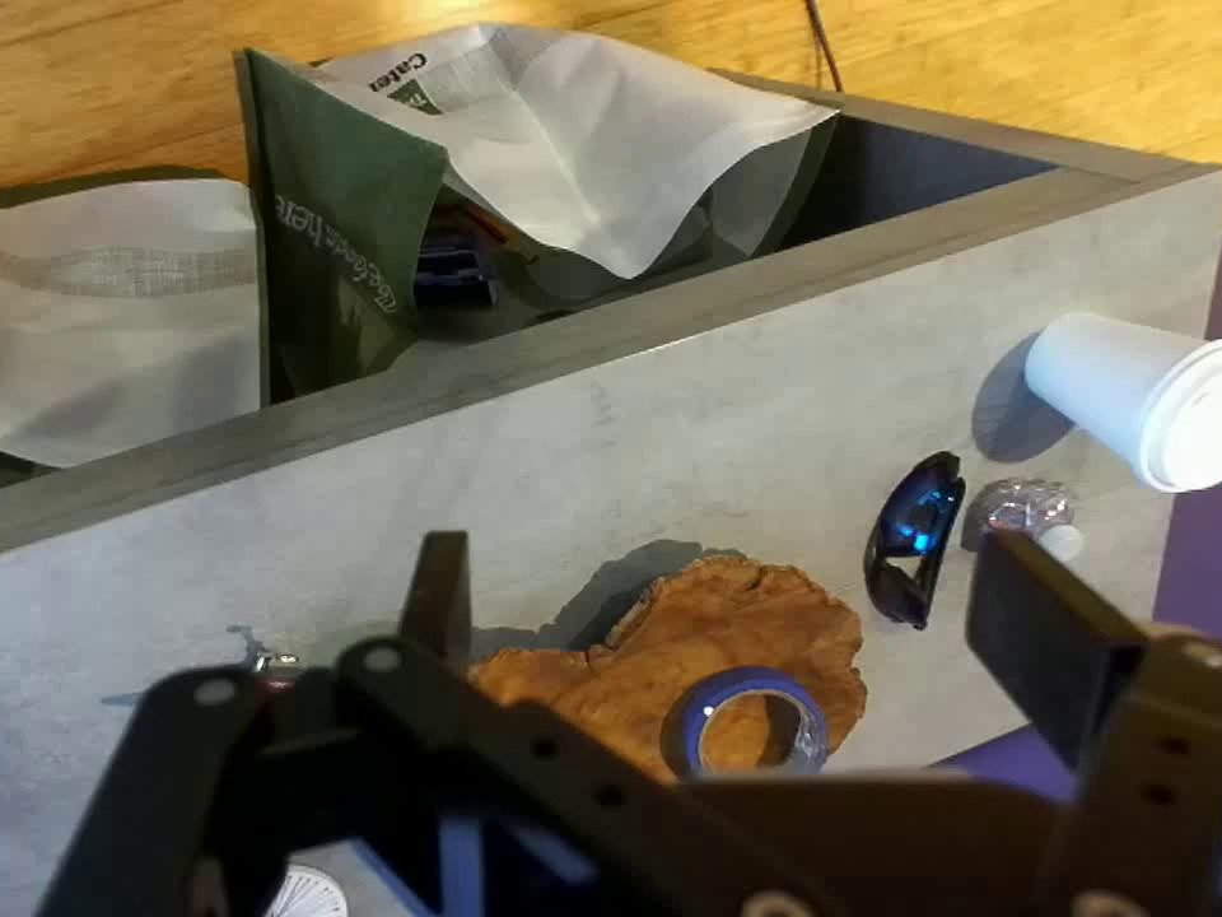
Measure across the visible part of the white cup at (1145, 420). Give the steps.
True size ≈ 8.4 cm
Endpoints: (1137, 475), (1161, 330)
Apparent size = √((1161 − 1137)² + (475 − 330)²) = 147 px
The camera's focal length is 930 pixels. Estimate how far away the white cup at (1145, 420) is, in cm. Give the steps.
Distance = focal length × true size / apparent size = 930 × 8.4 / 147 = 53.1 cm
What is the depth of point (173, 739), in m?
0.099
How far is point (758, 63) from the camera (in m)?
1.277
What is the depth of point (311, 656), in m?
0.553
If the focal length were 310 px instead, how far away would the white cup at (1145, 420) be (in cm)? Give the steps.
Distance = focal length × true size / apparent size = 310 × 8.4 / 147 = 17.7 cm
